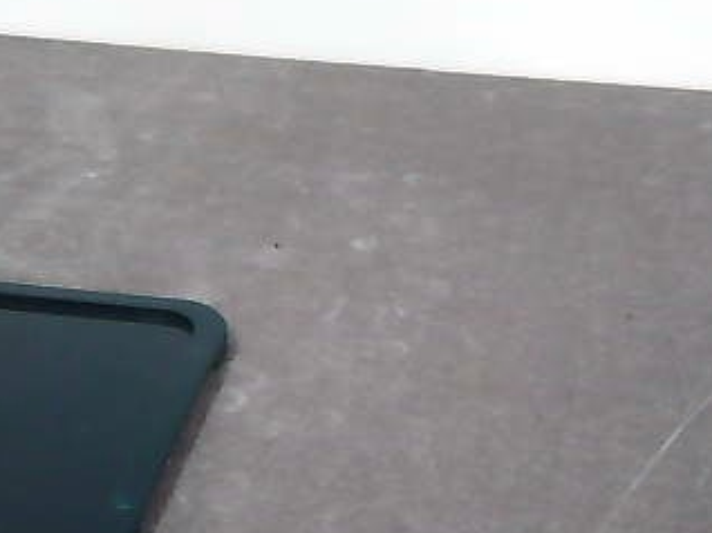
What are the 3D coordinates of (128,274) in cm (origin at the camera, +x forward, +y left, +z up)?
(43.4, 9.8, -0.3)

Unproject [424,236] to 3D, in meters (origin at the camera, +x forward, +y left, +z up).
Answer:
(0.483, -0.032, 0.014)

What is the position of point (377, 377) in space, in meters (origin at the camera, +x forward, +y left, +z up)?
(0.374, -0.008, -0.041)

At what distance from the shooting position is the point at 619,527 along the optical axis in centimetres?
30.7

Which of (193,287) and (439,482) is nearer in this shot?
(439,482)

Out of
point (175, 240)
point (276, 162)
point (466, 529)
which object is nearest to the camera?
point (466, 529)

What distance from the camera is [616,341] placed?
40.6cm

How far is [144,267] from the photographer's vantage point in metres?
0.441

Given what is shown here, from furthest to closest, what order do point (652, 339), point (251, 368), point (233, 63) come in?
point (233, 63) → point (652, 339) → point (251, 368)

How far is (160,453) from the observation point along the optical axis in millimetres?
320

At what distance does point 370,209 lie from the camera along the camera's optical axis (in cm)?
50.7

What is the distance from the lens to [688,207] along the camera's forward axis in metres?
0.528

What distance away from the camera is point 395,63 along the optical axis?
71.3 centimetres

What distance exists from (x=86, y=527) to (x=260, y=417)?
78mm

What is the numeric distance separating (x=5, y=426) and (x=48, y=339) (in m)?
0.056

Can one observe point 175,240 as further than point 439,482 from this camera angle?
Yes

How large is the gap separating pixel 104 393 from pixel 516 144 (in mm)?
327

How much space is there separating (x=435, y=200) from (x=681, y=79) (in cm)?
26.2

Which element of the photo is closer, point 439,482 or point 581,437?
point 439,482

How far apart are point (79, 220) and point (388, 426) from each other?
0.686 ft

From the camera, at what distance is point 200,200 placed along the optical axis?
50.7 cm

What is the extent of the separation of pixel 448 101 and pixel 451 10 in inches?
2.86

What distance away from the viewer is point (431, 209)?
510 mm
